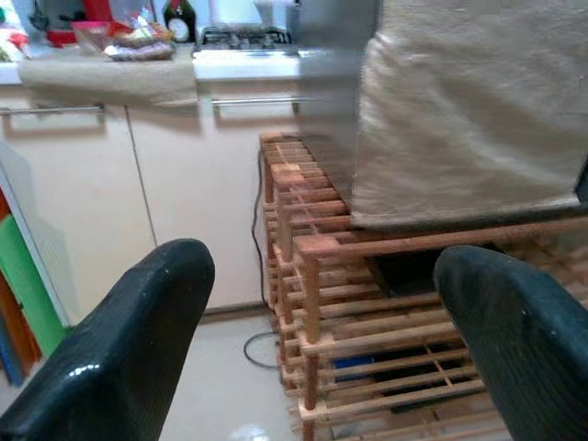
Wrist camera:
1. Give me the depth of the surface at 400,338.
That's 57.7 cm.
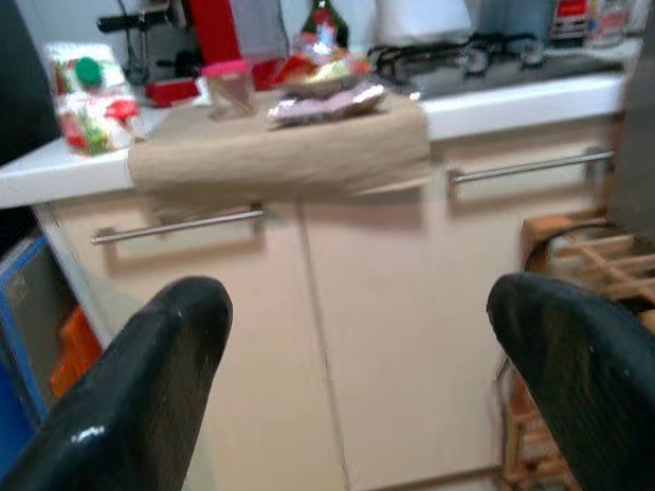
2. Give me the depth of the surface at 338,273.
That's 58.5 cm.
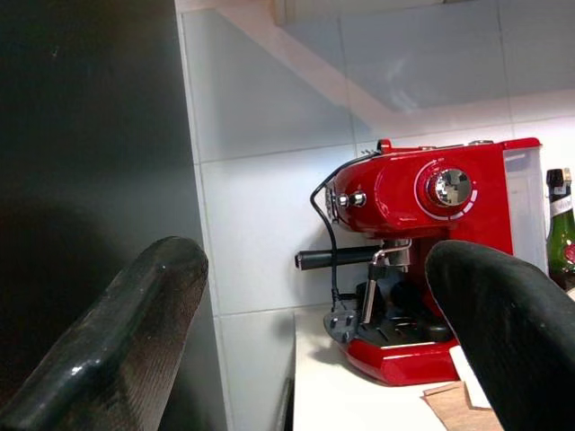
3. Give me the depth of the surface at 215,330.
That's 62.9 cm.
